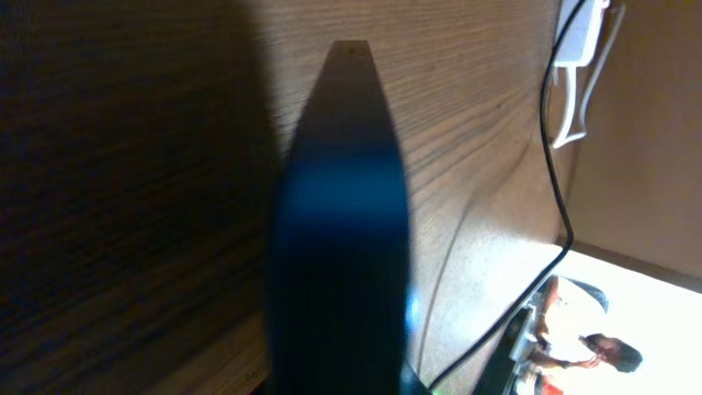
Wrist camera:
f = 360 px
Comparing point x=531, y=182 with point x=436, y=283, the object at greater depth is point x=531, y=182.
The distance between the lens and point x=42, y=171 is 5.5 centimetres.
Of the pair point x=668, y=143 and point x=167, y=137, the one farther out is point x=668, y=143.
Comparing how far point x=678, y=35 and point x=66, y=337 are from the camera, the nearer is point x=66, y=337.
